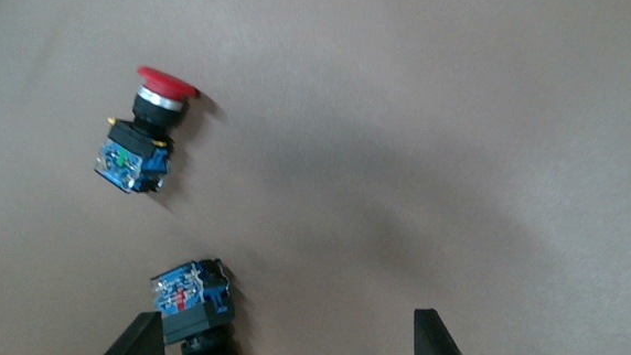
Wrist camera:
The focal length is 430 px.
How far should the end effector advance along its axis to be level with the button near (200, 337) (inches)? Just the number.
2.9
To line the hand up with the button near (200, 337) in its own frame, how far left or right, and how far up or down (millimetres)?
left 55 and down 49
